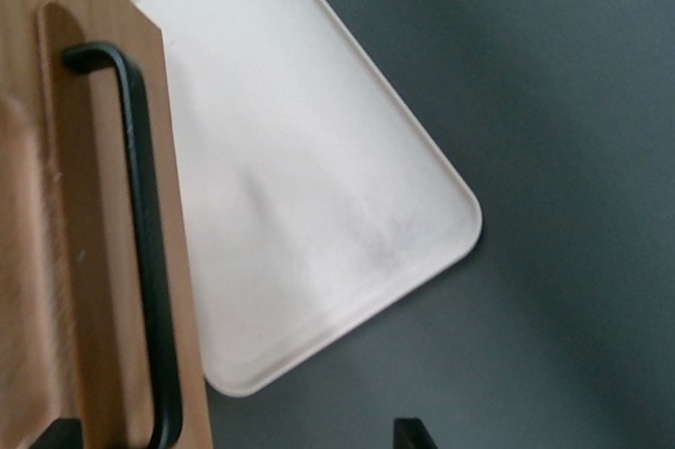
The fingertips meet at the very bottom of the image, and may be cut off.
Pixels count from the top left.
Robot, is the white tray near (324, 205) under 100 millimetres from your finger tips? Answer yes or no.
no
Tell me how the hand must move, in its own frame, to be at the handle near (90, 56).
left: 57 millimetres, up: 119 millimetres, forward: 60 millimetres
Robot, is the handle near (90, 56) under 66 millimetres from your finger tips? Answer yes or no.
no
